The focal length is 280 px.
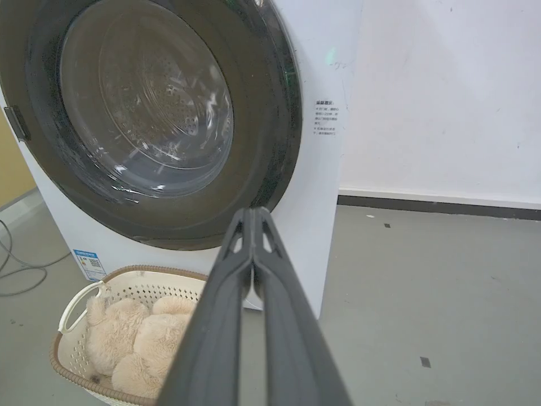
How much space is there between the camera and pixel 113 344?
46.6cm

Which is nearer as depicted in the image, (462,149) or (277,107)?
(277,107)

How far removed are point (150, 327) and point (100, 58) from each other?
47.2 cm

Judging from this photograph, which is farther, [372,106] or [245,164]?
[372,106]

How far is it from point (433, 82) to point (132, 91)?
0.77 meters

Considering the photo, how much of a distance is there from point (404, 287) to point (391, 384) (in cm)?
26.4

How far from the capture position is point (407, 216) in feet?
3.27

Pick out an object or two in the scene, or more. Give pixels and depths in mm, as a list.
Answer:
- door (142, 113): 470 mm

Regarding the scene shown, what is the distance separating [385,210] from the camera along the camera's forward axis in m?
1.03

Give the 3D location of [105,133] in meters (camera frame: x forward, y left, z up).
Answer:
(0.488, 0.308, 0.130)

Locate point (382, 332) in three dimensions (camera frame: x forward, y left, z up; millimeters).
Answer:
(633, -248, -289)

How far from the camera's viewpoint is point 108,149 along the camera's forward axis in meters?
0.50

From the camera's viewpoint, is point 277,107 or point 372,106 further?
point 372,106

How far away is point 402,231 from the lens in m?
0.93

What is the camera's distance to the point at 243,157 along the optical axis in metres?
0.40

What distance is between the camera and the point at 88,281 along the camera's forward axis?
29.09 inches

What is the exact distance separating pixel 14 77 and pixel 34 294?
604 millimetres

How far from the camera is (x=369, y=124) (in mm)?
867
